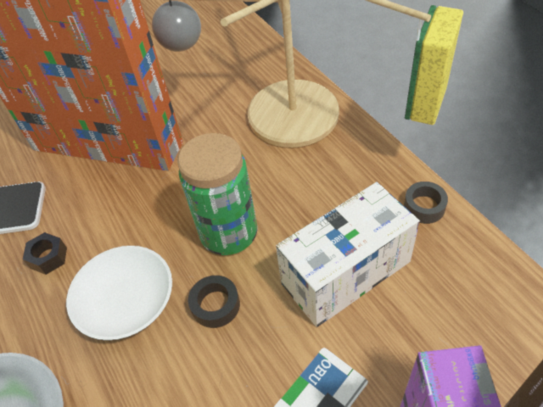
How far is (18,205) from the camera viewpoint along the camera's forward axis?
2.186ft

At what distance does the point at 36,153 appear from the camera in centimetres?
73.0

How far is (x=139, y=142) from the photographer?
2.159 ft

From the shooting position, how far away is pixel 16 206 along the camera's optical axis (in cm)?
66.6

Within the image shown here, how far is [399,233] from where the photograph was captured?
51.3 cm

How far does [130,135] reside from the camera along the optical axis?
65.2cm

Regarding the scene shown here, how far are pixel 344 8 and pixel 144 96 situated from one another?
1.661 meters

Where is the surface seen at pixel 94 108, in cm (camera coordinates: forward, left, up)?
(63.1, 20.3, 10.9)

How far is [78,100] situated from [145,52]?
0.104 meters

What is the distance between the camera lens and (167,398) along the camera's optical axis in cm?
51.5

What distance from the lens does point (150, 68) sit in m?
0.601

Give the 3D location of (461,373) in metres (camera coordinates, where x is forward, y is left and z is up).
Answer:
(0.326, -0.115, -0.103)

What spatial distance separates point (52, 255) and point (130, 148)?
15.8cm

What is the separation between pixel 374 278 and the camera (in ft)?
1.805

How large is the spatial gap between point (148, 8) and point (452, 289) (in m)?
0.680

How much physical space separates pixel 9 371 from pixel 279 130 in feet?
1.325

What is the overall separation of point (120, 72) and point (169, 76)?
0.785 feet

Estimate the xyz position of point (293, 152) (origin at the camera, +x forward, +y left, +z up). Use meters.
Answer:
(0.693, -0.029, 0.066)
